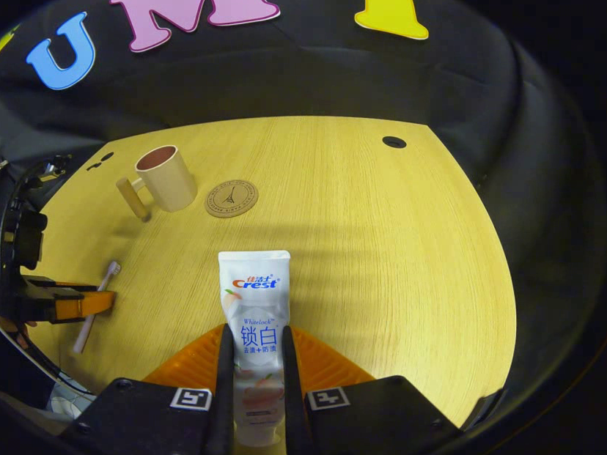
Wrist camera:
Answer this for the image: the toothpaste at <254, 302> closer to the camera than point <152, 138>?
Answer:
yes
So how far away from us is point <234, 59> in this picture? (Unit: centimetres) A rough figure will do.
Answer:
39 centimetres or so.
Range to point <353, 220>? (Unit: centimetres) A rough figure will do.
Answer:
34 centimetres or so.
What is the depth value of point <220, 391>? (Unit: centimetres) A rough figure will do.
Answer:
Somewhere near 7 centimetres.
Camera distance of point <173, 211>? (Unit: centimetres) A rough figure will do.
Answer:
Point <173, 211> sits about 37 centimetres away.
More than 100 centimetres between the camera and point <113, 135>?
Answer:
no
